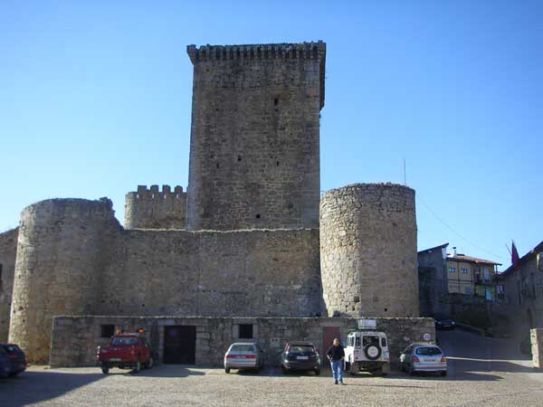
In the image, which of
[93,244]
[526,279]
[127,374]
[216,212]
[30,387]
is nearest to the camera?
[30,387]

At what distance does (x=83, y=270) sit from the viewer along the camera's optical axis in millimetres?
22656

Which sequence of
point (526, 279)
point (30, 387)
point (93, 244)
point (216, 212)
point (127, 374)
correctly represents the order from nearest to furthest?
point (30, 387) < point (127, 374) < point (93, 244) < point (216, 212) < point (526, 279)

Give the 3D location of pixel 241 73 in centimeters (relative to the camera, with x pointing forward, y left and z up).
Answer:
(2873, 147, 631)

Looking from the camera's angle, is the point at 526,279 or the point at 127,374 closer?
the point at 127,374

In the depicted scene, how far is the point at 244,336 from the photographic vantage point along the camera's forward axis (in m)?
19.2

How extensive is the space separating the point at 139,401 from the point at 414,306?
11.0 meters

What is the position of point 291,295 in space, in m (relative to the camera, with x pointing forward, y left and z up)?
(22.12, -0.76, -3.44)

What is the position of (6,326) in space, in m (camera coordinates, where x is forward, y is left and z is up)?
(26.20, 11.73, -5.48)

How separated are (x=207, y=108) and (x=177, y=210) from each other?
9579 mm

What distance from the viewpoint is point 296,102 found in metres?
28.2

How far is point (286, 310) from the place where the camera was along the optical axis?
2205 centimetres

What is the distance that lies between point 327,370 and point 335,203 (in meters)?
5.75

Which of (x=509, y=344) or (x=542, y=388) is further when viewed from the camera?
(x=509, y=344)

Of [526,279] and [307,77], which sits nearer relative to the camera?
[307,77]

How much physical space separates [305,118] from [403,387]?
16.0 meters

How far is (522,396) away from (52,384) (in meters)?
11.0

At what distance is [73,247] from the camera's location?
22672 millimetres

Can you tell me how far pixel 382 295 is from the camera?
19531 mm

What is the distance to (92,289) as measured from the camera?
22844 millimetres

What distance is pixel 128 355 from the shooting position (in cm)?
1736

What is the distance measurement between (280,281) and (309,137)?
8.23m

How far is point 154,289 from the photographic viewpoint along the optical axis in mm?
22828
